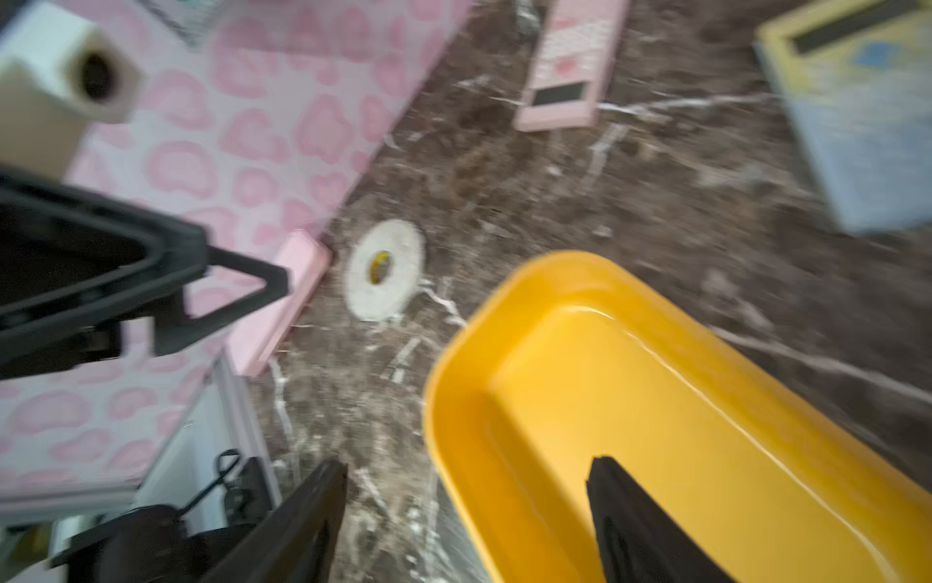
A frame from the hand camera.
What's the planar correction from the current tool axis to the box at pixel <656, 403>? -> right by 13 cm, then down by 7 cm
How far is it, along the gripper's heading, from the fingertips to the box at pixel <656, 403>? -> 10 cm
